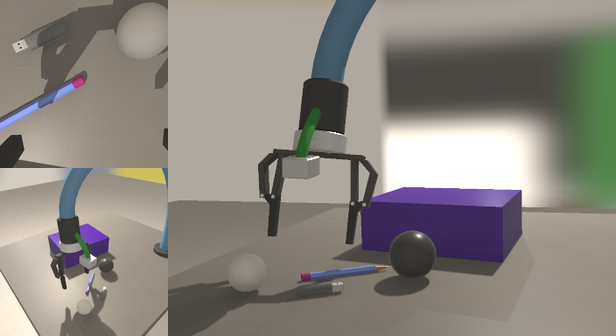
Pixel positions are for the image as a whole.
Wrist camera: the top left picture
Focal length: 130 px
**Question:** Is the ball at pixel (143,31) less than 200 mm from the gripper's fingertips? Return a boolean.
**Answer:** true

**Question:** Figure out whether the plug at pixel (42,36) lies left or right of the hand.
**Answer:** I'm going with left.

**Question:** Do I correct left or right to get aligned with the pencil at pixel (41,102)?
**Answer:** Left, that's it.

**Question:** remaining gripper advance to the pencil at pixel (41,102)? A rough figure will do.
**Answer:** 3 cm from the fingertips.

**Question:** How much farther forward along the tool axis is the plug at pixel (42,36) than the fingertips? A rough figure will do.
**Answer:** 4 cm forward.

